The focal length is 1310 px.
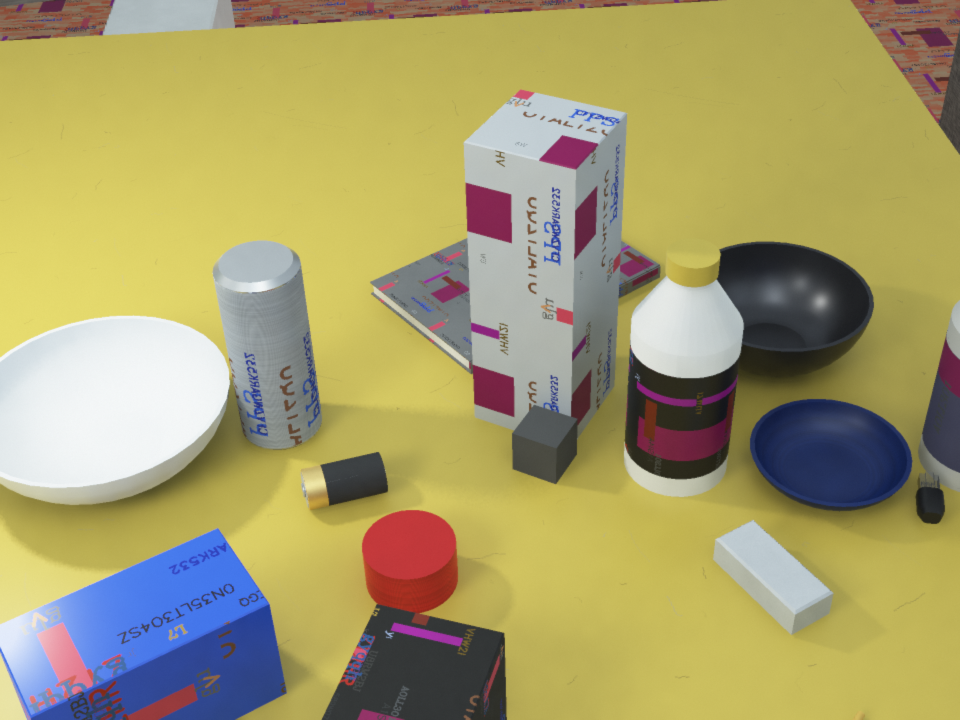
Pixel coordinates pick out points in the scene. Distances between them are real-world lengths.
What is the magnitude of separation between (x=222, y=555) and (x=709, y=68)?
78.0 centimetres

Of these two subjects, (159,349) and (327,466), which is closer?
(327,466)

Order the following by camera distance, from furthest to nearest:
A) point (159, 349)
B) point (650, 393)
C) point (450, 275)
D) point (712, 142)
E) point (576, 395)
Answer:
point (712, 142)
point (450, 275)
point (159, 349)
point (576, 395)
point (650, 393)

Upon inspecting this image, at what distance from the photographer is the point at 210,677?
26.22 inches

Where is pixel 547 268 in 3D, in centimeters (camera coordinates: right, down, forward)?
(4.0, -5.4, 77.1)

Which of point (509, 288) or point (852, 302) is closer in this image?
point (509, 288)

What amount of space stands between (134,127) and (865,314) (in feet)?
2.25

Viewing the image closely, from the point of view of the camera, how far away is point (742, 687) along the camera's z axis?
2.305ft

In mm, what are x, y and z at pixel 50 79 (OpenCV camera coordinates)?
(-421, -275, 1287)

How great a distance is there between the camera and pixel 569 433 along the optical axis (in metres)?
0.82

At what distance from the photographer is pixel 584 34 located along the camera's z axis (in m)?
1.33

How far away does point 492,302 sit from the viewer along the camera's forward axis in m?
0.81

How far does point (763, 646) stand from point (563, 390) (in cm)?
20.0

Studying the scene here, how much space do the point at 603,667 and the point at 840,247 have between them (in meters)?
0.45

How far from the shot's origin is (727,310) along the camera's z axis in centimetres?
75.3

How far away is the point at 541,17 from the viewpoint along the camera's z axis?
53.81 inches

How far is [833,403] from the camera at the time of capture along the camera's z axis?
84.7 cm
